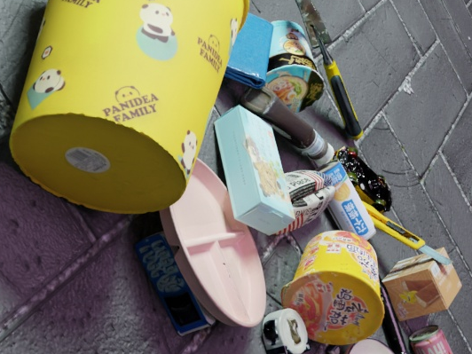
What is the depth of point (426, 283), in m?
1.34
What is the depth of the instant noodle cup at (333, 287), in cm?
114.9
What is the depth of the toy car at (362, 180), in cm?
139.7
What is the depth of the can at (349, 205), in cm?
131.1
